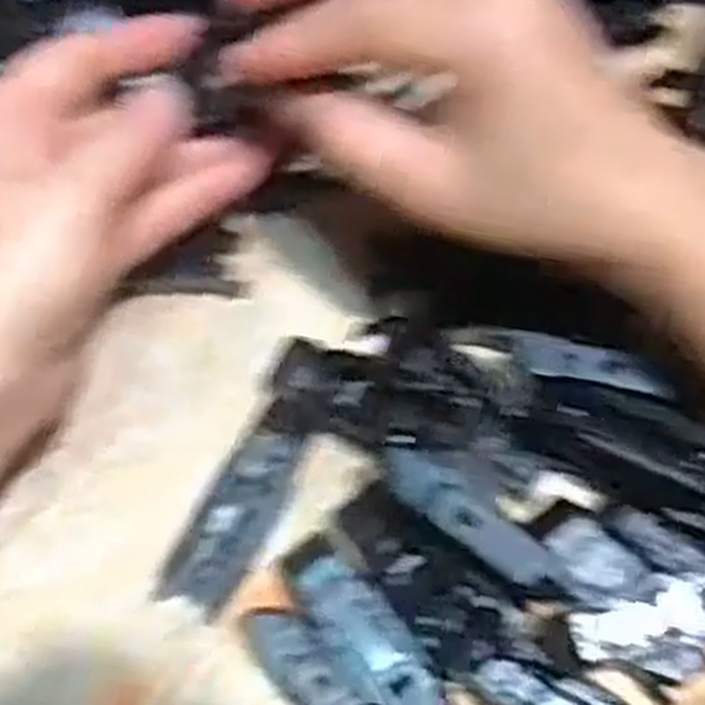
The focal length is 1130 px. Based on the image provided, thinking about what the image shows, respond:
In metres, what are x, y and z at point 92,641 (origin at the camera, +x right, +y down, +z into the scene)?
(-0.076, 0.085, 0.334)

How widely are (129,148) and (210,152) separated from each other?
0.030 metres

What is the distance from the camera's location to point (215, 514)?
34.5cm

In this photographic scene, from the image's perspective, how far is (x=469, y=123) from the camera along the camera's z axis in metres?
0.288

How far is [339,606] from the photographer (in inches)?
13.02

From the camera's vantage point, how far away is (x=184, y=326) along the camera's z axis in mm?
372

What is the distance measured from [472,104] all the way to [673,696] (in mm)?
178

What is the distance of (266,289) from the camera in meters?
0.374

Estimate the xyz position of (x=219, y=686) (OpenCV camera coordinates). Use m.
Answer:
(-0.038, 0.097, 0.329)

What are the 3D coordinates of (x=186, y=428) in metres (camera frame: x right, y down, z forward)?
(-0.052, 0.024, 0.359)

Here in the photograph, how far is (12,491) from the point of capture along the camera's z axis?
35.2 cm

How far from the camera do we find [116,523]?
0.347 metres

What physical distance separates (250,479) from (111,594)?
5.3 cm

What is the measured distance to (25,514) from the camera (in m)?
0.350

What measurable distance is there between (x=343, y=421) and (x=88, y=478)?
81 millimetres

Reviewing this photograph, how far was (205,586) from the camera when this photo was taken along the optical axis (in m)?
0.339
